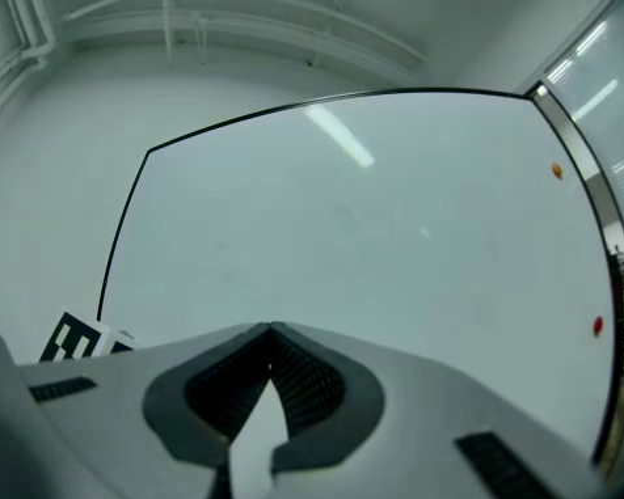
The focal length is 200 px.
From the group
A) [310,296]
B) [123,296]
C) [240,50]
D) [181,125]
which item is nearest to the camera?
[310,296]

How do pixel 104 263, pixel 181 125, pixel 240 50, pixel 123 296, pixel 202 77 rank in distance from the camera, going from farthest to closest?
pixel 240 50, pixel 202 77, pixel 181 125, pixel 104 263, pixel 123 296

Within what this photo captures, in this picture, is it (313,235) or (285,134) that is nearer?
(313,235)

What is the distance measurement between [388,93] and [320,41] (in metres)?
1.693

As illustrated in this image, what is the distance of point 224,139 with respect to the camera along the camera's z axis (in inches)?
16.17

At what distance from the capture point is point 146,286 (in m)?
0.331

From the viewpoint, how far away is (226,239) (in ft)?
1.101

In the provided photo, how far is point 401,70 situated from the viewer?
1609mm

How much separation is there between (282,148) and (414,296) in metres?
0.356

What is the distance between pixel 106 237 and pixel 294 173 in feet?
3.394

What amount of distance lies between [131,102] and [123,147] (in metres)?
0.431

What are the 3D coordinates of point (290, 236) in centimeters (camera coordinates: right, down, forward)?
(-3.5, -2.1, 32.1)

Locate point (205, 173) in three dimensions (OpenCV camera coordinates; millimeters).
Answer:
(-243, -173, 389)

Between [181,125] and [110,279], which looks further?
[181,125]

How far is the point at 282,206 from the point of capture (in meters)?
0.337

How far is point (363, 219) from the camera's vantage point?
0.312 meters

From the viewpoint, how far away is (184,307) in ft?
1.019

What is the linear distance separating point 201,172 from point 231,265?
25.1 centimetres

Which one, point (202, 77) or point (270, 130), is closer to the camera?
point (270, 130)

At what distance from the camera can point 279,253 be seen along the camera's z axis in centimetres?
31.5

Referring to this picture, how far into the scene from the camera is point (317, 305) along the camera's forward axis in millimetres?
288

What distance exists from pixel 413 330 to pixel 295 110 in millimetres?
492

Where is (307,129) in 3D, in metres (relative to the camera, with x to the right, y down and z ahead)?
(-0.002, -0.257, 0.379)
